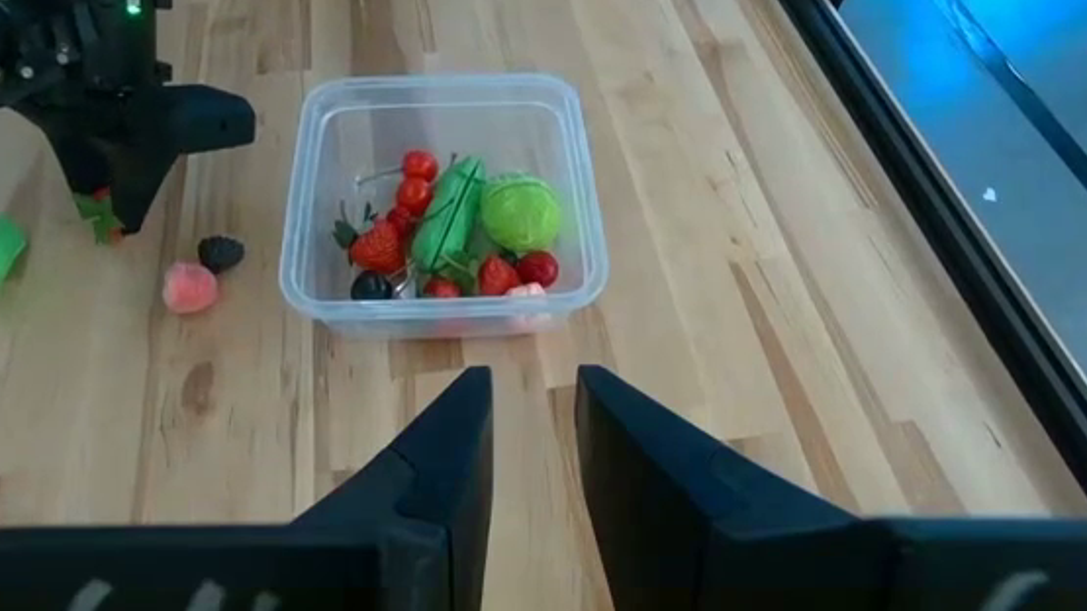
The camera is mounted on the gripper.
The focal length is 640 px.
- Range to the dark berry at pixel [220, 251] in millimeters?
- Around 388 mm.
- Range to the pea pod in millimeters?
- Around 377 mm.
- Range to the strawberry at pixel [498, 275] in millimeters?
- Around 370 mm.
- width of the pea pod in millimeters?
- Maybe 30 mm.
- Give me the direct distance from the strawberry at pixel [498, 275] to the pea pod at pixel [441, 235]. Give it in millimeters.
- 42 mm
